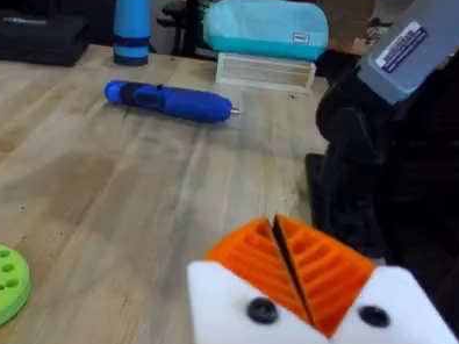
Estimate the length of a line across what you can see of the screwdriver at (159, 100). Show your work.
Physical size ≈ 22.5 cm
Edge pixels: (105, 93), (239, 111)
Size in the image = √((239 − 105)² + (111 − 93)²) = 135 px
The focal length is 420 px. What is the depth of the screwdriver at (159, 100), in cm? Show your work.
Distance from the camera = focal length × physical size / size in the image = 420 × 22.5 / 135 = 70.0 cm
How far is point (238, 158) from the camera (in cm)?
58.4
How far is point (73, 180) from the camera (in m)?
0.50
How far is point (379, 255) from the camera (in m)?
0.42
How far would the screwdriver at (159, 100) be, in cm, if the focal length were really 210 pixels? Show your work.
Distance from the camera = focal length × physical size / size in the image = 210 × 22.5 / 135 = 35.0 cm
